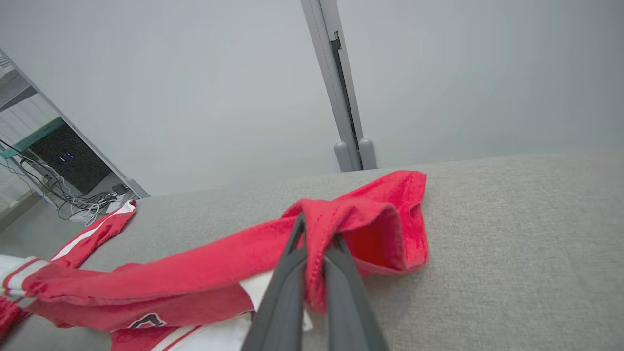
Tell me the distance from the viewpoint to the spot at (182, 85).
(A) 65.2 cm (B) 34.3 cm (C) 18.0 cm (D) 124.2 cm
A
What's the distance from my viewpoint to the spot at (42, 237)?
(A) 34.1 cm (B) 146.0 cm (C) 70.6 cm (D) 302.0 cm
B
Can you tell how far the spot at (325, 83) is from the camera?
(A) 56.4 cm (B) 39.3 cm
A
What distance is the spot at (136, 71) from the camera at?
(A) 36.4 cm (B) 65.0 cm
B
